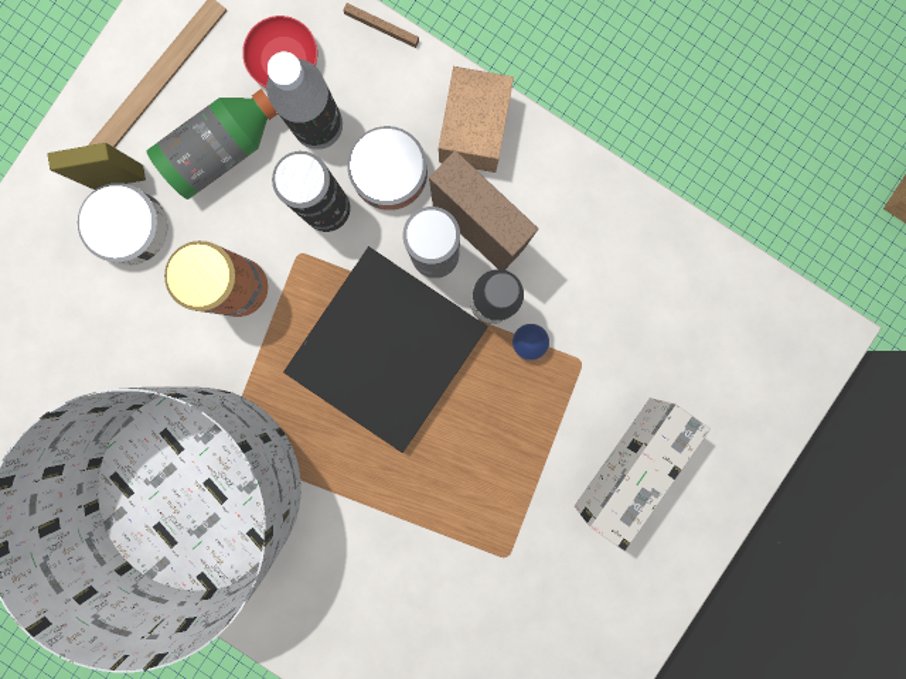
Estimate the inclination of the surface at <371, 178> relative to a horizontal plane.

0°

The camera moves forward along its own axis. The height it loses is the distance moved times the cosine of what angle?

1°

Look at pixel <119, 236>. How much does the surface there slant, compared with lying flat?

0°

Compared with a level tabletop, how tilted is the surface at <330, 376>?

0°

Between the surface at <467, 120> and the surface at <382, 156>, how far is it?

9.7 cm

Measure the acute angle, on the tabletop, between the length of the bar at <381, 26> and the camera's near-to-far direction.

63°

